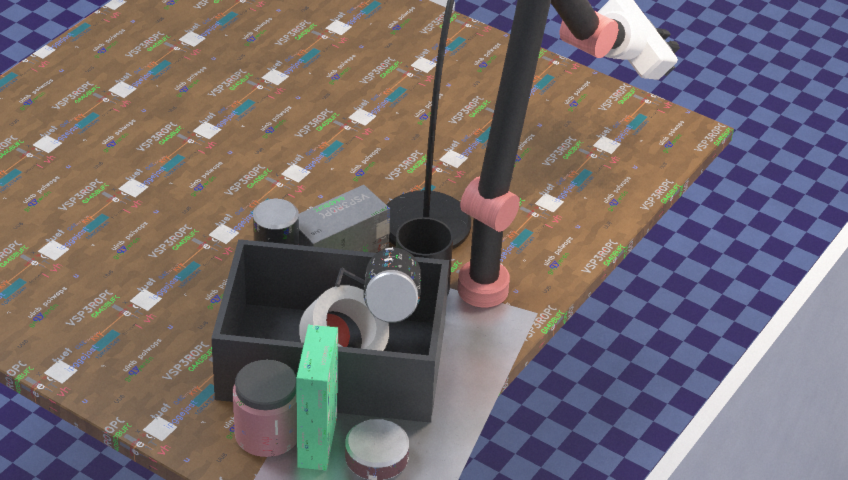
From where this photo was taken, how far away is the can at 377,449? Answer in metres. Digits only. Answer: 2.42
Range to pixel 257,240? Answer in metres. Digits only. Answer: 2.64
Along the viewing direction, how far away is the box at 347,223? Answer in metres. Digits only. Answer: 2.69
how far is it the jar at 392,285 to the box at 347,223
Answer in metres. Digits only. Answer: 0.27
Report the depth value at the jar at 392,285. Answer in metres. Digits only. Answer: 2.44
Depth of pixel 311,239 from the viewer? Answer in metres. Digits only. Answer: 2.66
